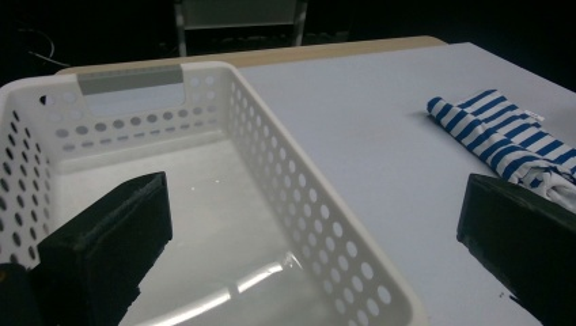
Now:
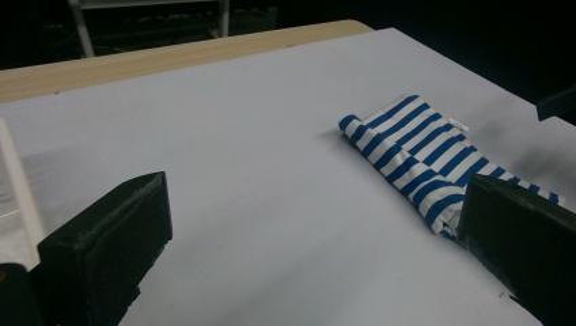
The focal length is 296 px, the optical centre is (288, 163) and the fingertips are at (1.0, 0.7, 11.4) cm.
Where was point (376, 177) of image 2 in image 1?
[458, 146]
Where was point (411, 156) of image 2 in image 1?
[491, 128]
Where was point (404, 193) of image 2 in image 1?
[482, 159]
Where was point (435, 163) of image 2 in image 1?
[513, 139]
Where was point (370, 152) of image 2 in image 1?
[453, 127]
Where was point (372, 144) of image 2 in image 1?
[456, 119]
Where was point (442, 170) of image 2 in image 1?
[520, 144]
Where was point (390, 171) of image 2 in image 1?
[471, 141]
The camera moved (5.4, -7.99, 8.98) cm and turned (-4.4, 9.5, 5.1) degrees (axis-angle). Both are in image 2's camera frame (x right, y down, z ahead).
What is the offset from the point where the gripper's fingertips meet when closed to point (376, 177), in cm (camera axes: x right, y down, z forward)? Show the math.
In image 1: (458, 146)
Lens distortion: small
With the camera's turn undone = (458, 146) rotated by (4.4, -9.5, -5.1) degrees = (396, 113)
Parallax in y = 113 - 177 = -64 px
Pixels from centre = 113 - 163 = -50 px
Depth = (focal length · move down - pixels from centre · move ahead) / parallax = (296 · (-7.99) - (-50) · 8.98) / (-64) = (-2365.04 - (-449)) / (-64) = -1916.04 / (-64) = 29.9 cm
Right of the camera = (x - centre x) · depth / focal length = (376 - 288) · 29.9 / 296 = 8.9 cm
Down from the camera = (y - centre y) · depth / focal length = (177 - 163) · 29.9 / 296 = 1.4 cm
From the fingertips = (right, down, depth) - fingertips = (8.9, 1.4, 29.9) - (1.0, 0.7, 11.4) = (7.9, 0.7, 18.5) cm
Between the fingers? no
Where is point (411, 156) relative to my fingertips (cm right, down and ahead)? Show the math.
In image 1: (491, 128)
Lens distortion: small
With the camera's turn undone = (491, 128) rotated by (4.4, -9.5, -5.1) degrees = (423, 94)
Parallax in y = 94 - 156 = -62 px
Pixels from centre = 94 - 163 = -69 px
Depth = (focal length · move down - pixels from centre · move ahead) / parallax = (296 · (-7.99) - (-69) · 8.98) / (-62) = (-2365.04 - (-619.62)) / (-62) = -1745.42 / (-62) = 28.2 cm
Right of the camera = (x - centre x) · depth / focal length = (411 - 288) · 28.2 / 296 = 11.7 cm
Down from the camera = (y - centre y) · depth / focal length = (156 - 163) · 28.2 / 296 = -0.7 cm
From the fingertips = (right, down, depth) - fingertips = (11.7, -0.7, 28.2) - (1.0, 0.7, 11.4) = (10.7, -1.4, 16.8) cm
Between the fingers? no
